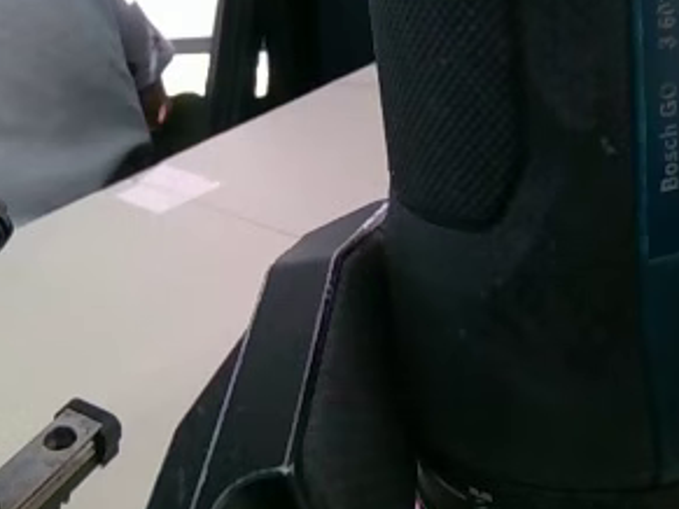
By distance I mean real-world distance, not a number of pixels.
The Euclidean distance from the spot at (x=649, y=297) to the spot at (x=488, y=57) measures 0.9 inches.
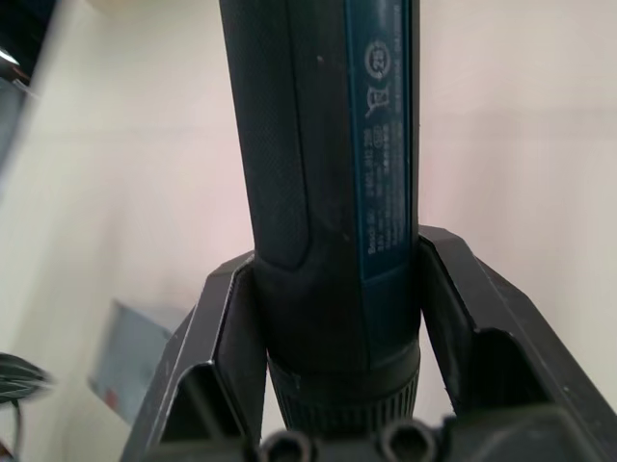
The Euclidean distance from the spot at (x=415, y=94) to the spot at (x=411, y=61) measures 0.2 inches.
